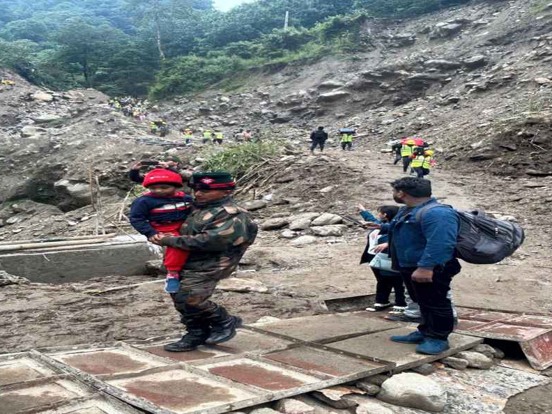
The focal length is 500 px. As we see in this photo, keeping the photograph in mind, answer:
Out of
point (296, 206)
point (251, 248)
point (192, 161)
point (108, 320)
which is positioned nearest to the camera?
point (108, 320)

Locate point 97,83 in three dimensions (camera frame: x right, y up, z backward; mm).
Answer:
(-14049, 9709, -39826)

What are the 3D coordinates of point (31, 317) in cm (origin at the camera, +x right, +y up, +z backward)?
(-257, -116, -531)

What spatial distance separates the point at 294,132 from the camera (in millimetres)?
27913

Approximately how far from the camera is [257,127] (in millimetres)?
30153

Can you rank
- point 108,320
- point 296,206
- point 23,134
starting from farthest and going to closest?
point 23,134 > point 296,206 > point 108,320

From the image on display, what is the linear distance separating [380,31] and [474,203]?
82.6 feet

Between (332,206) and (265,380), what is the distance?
893 centimetres

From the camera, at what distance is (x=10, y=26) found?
55.3 m

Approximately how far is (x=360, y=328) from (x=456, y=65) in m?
25.5

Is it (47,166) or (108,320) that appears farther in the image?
(47,166)

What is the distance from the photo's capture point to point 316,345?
12.4 feet

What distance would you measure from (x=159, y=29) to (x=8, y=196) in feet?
107

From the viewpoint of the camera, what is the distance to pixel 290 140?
83.9ft

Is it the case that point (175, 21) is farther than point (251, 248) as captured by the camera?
Yes

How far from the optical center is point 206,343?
382cm

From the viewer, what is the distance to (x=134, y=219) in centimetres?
359

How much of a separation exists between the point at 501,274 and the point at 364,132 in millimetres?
18253

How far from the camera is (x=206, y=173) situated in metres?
3.70

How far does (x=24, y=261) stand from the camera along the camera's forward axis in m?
7.38

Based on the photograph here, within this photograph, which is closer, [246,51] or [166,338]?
[166,338]

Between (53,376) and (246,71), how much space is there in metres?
34.9

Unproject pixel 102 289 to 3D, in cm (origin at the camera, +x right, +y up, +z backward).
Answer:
(-229, -109, -668)
